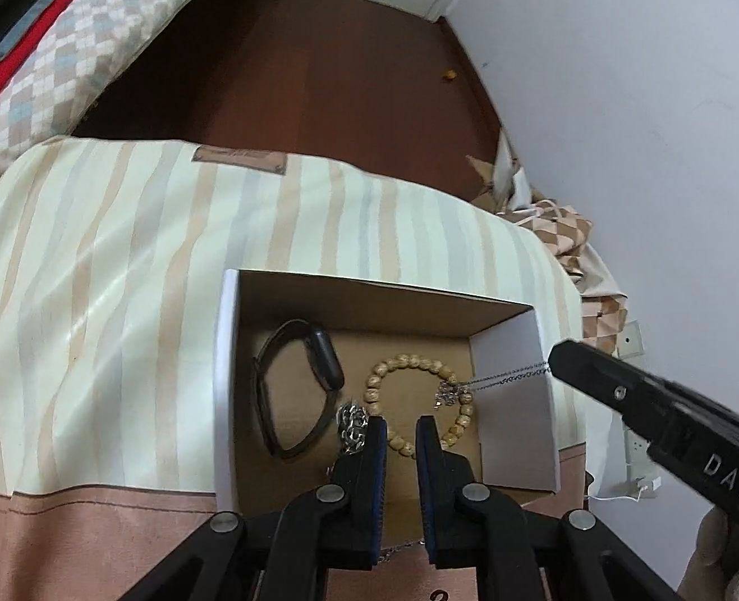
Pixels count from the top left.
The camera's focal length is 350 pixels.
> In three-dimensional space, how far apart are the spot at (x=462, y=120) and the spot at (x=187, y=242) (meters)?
Around 1.314 metres
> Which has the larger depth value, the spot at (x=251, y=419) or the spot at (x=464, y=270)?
The spot at (x=464, y=270)
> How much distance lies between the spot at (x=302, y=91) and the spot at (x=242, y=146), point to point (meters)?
Around 0.332 metres
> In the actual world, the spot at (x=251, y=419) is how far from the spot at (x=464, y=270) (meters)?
Around 0.201 metres
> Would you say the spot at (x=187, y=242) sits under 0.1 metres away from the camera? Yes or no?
No
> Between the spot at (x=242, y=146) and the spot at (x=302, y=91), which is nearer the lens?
The spot at (x=242, y=146)
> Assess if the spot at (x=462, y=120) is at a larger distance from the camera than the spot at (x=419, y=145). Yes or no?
Yes
